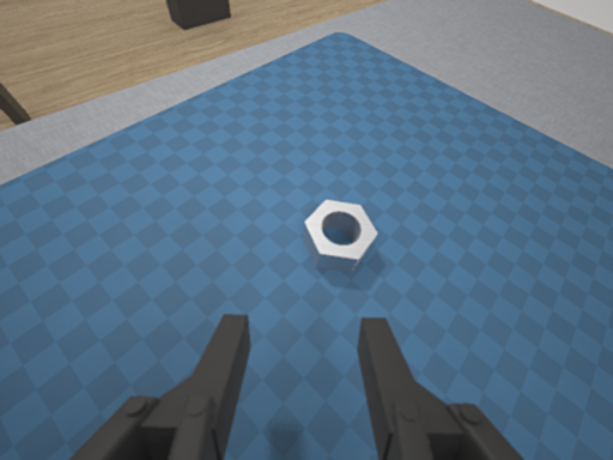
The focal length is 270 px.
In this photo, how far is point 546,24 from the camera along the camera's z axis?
1.337ft

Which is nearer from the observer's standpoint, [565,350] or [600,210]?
[565,350]

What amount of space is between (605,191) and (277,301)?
28.8 centimetres

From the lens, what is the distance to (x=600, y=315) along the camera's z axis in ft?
0.565

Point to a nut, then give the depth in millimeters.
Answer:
(344,222), 180 millimeters

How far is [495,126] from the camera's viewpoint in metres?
0.265

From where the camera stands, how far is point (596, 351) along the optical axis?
0.525ft

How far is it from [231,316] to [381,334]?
0.053 meters

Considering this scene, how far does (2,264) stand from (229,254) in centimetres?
12.6

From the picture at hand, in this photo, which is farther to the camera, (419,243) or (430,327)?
(419,243)

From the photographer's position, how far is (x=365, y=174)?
0.218 metres

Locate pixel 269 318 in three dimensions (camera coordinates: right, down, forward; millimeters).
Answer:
(-21, 49, 154)

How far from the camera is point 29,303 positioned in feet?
0.482

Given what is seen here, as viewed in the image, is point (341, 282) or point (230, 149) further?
point (230, 149)

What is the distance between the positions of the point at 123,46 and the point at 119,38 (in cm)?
11.1

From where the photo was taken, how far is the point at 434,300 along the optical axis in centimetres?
16.8

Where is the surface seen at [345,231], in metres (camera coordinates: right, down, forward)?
(0.027, 0.001, 0.188)

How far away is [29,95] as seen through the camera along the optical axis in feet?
5.235
